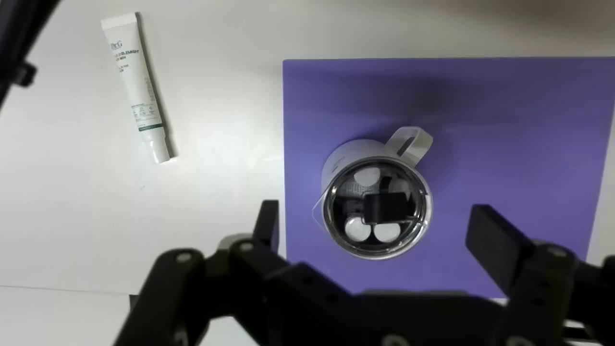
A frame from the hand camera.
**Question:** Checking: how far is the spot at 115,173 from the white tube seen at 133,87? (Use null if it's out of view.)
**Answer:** About 100 mm

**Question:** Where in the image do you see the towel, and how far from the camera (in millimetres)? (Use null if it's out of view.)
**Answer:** null

